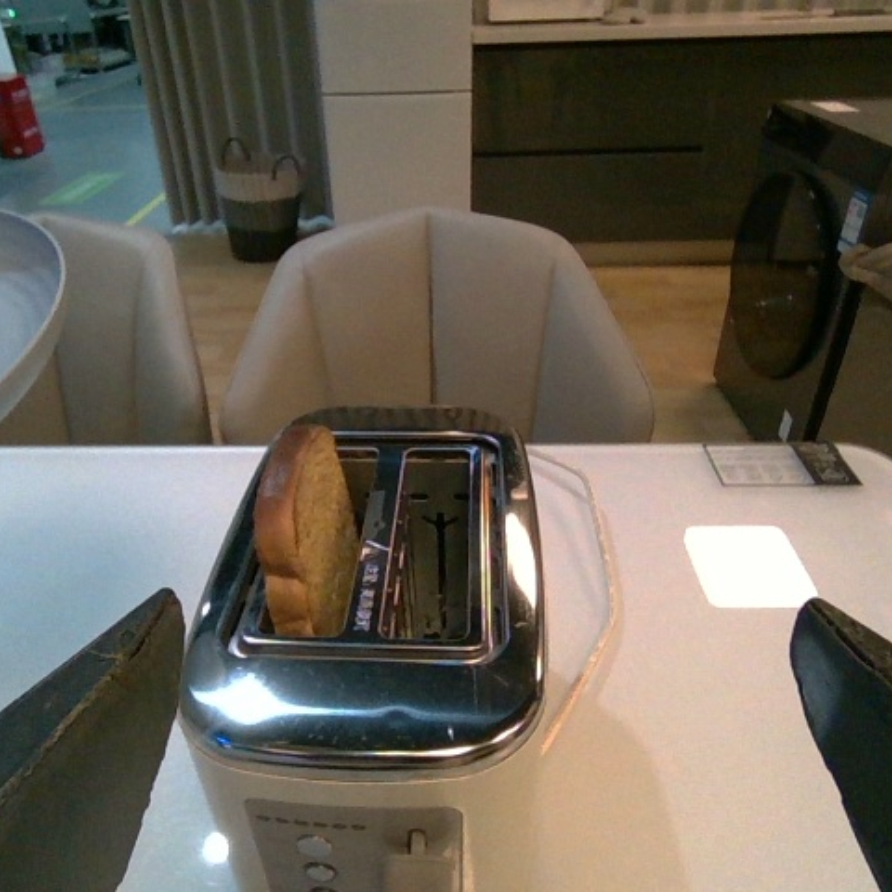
In this camera frame, the fingers aim at the lever near column 409, row 855 once they move down.
Relative to my fingers, the lever near column 409, row 855 is on my left.
